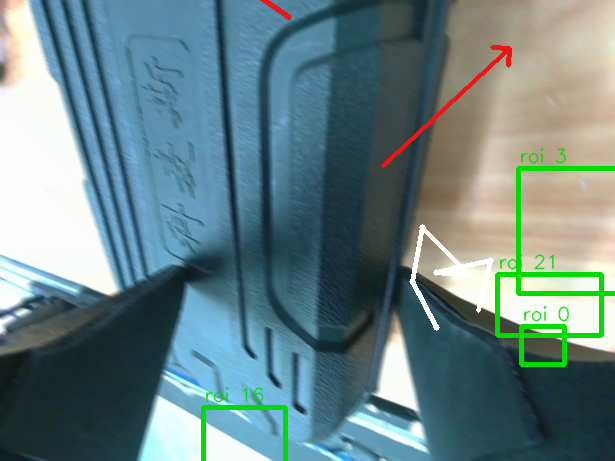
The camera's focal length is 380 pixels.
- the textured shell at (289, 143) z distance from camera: 9.2 cm
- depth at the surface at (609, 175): 11.4 cm
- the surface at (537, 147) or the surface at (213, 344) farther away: the surface at (213, 344)
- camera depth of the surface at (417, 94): 9.2 cm
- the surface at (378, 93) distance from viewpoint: 8.0 cm
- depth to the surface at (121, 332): 9.9 cm
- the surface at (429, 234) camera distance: 15.6 cm
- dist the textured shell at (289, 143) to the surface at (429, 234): 8.8 cm
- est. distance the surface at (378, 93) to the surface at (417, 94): 1.7 cm
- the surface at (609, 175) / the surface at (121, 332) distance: 15.0 cm
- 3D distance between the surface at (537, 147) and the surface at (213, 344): 14.1 cm
